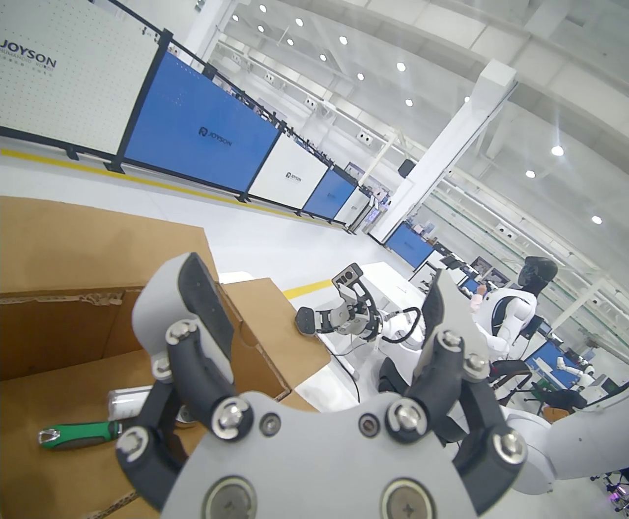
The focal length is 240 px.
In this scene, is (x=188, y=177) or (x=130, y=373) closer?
(x=130, y=373)

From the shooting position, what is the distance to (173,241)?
392 mm

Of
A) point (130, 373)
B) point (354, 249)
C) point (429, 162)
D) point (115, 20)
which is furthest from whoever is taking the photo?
point (429, 162)

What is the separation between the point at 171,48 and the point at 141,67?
0.957ft

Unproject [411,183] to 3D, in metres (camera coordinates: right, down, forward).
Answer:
(2.659, -2.249, 6.879)

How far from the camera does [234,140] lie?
2606 millimetres

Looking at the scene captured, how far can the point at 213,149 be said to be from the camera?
2.50m

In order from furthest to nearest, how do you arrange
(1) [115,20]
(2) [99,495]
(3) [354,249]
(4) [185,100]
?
(3) [354,249] → (4) [185,100] → (1) [115,20] → (2) [99,495]

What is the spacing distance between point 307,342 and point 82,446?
0.34 metres

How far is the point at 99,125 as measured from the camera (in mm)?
1679

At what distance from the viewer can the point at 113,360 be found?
362 millimetres

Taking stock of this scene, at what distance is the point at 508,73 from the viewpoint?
503.3 centimetres

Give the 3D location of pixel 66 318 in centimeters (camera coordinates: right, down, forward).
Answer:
(-31.5, 7.3, 26.9)

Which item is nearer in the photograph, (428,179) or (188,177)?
(188,177)

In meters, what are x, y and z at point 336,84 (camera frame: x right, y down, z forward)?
(0.545, -6.179, 8.106)

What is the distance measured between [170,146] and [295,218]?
2445 mm

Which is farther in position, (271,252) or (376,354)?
(271,252)

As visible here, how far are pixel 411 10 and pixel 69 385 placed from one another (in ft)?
29.81

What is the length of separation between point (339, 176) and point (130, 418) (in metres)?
4.69

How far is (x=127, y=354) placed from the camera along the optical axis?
1.257 feet

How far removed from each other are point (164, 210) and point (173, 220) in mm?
142

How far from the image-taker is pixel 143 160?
208.2cm

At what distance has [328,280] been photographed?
9.943 feet
